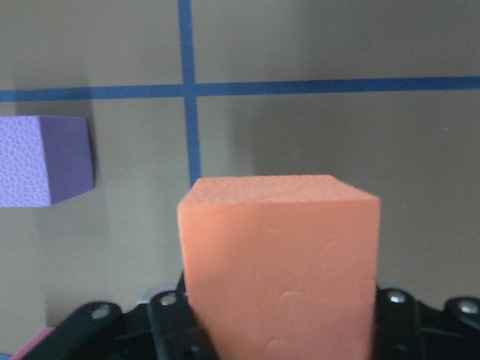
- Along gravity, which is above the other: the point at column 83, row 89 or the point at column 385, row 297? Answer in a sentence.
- The point at column 385, row 297 is higher.
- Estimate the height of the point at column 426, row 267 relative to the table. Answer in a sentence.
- It's 0 mm up.
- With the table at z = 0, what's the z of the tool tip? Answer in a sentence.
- The drop is 128 mm.
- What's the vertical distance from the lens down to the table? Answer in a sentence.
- The camera is at 279 mm.
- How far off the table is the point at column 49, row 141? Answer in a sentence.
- Its height is 55 mm.
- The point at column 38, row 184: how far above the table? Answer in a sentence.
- Its height is 62 mm.
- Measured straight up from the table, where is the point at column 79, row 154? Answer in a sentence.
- Its height is 22 mm.
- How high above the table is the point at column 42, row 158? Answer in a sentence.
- It's 62 mm up.
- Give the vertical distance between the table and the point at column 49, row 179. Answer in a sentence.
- It's 60 mm up.
